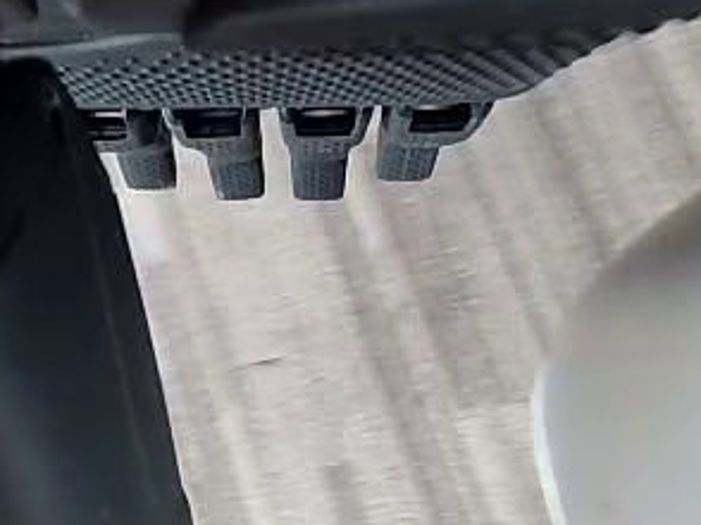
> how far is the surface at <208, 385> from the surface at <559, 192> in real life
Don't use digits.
thirty-five centimetres
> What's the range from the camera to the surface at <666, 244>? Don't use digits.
seventeen centimetres
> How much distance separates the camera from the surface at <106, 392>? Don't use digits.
six centimetres
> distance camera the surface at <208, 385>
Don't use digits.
sixty-eight centimetres
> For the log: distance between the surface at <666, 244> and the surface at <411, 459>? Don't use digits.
forty-eight centimetres
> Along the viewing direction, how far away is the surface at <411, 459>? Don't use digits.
sixty-two centimetres
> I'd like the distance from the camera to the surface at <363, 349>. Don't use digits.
sixty-four centimetres
